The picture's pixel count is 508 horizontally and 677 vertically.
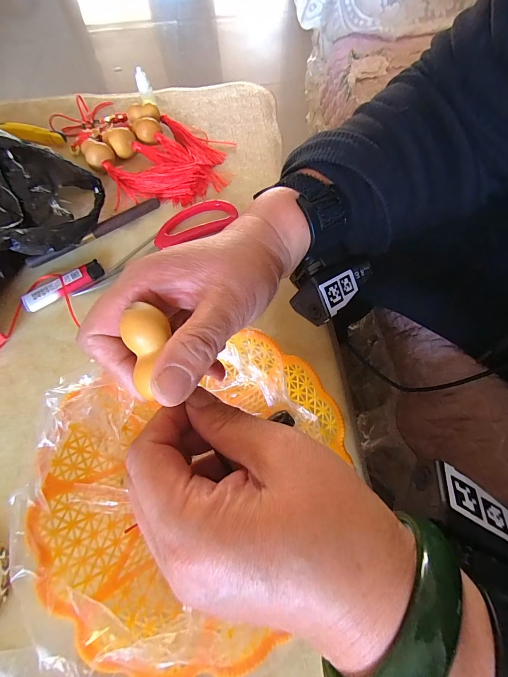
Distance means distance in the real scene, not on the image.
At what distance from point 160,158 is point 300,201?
28.2 cm

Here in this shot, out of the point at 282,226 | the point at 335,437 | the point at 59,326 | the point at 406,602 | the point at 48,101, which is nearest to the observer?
the point at 406,602

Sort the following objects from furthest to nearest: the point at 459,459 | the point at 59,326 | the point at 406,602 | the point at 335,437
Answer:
the point at 459,459 > the point at 59,326 > the point at 335,437 > the point at 406,602

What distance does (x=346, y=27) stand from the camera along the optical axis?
674mm

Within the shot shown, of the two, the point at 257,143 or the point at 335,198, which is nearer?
the point at 335,198

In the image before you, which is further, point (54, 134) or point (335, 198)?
point (54, 134)

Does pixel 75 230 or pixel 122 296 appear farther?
pixel 75 230

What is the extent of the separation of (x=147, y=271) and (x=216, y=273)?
35 mm

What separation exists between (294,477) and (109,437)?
0.189 m

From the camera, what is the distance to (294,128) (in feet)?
3.695

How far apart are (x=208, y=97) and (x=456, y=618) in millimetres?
602

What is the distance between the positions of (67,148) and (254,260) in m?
0.415

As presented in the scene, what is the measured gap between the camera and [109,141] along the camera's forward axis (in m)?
0.405

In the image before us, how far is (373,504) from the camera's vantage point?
0.128 metres

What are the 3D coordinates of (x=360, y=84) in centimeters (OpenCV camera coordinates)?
(21.3, -50.7, 62.5)

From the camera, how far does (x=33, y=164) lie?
388 mm

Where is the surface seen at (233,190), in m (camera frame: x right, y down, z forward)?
(-0.025, -0.184, 0.396)

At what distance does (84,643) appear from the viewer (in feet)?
0.592

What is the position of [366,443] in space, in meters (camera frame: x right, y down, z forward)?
(0.195, 0.179, 0.568)

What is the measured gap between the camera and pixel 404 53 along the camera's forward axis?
2.027 feet

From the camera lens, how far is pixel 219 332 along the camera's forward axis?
155mm

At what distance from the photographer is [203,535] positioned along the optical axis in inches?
4.55

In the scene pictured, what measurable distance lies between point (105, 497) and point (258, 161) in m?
0.405
